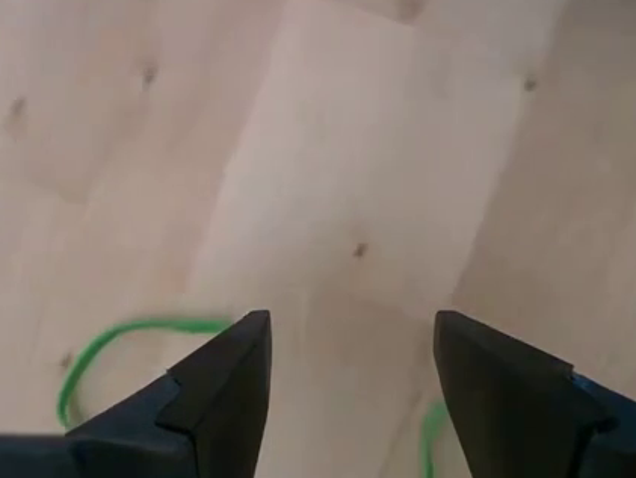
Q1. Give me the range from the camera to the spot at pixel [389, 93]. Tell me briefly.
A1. The range from the camera to the spot at pixel [389, 93] is 18.0 centimeters.

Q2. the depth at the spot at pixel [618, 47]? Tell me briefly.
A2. In this image, the depth of the spot at pixel [618, 47] is roughly 17.7 centimeters.

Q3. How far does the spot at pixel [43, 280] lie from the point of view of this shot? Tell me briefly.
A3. Along the camera's viewing axis, the spot at pixel [43, 280] is 18.2 centimeters out.

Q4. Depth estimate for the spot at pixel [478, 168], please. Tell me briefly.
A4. The spot at pixel [478, 168] appears at a camera distance of 17.8 centimeters.

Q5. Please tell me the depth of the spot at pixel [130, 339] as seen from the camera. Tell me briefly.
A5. The spot at pixel [130, 339] sits 18.0 centimeters from the camera.

